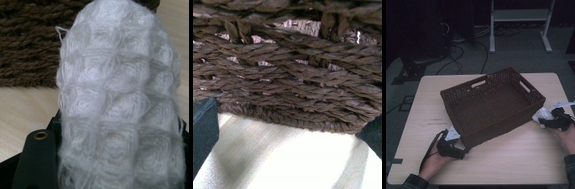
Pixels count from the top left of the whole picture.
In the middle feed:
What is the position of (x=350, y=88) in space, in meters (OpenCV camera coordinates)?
(0.024, -0.002, 0.067)

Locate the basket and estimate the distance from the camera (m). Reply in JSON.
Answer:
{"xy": [272, 67], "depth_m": 0.064}

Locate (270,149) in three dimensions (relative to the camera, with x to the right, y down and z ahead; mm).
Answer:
(-10, 32, 98)

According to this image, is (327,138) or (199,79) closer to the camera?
(199,79)

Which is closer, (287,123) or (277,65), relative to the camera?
(277,65)

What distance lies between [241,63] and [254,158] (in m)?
0.057

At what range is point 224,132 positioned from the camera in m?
0.101

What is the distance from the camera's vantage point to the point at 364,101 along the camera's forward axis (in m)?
0.069

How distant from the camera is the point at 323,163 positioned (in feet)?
0.317

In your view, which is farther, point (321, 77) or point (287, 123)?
point (287, 123)

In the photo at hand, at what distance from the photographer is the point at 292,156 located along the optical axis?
3.83 inches

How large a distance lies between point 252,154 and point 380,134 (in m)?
0.065

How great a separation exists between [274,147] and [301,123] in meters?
0.022

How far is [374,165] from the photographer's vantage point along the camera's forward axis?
3.86 inches

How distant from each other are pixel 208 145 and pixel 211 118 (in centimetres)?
1.2

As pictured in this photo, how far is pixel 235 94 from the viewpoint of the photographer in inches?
3.34

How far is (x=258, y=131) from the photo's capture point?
10.3cm

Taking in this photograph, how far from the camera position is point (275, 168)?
0.309 ft
